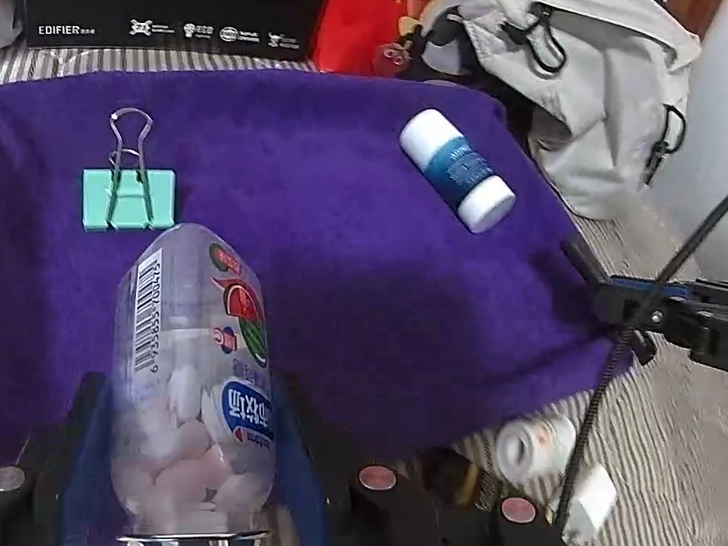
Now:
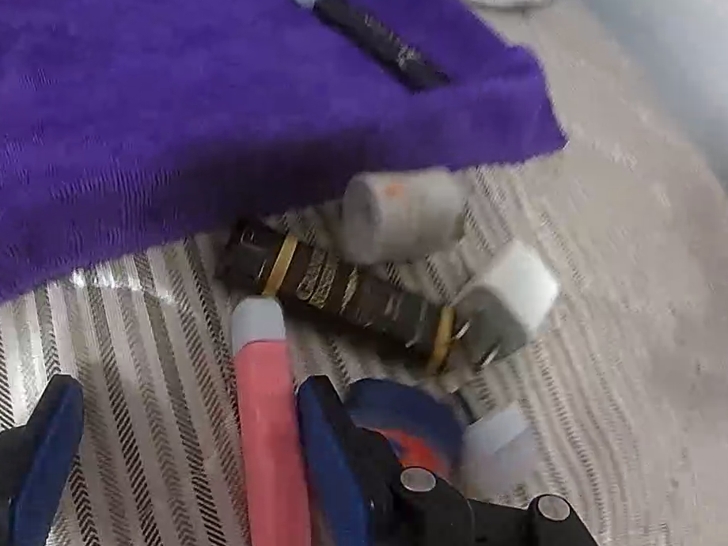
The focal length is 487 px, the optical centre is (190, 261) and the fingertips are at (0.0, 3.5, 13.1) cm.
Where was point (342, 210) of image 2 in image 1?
[497, 439]
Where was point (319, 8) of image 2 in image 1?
[486, 239]
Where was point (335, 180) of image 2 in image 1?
[497, 416]
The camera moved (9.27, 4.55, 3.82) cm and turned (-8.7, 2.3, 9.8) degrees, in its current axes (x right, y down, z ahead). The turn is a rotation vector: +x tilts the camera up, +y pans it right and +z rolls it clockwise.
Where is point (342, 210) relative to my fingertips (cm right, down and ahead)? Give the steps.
In image 1: (497, 439)
Lens distortion: too large to triangulate
Depth ≈ 15.5 cm
Right of the camera ≈ 5.0 cm
Down from the camera ≈ -1.7 cm
From the fingertips = (right, down, depth) − fingertips = (5.0, -1.7, 15.5) − (0.0, 3.5, 13.1) = (5.0, -5.2, 2.4) cm
Would closing now pinch that exact spot? no
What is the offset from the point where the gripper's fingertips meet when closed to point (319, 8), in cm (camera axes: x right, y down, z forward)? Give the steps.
In image 1: (486, 239)
Lens distortion: too large to triangulate
Depth ≈ 20.7 cm
Right of the camera ≈ 6.2 cm
Down from the camera ≈ -12.3 cm
From the fingertips = (right, down, depth) − fingertips = (6.2, -12.3, 20.7) − (0.0, 3.5, 13.1) = (6.2, -15.8, 7.6) cm
Would closing now pinch that exact spot? no
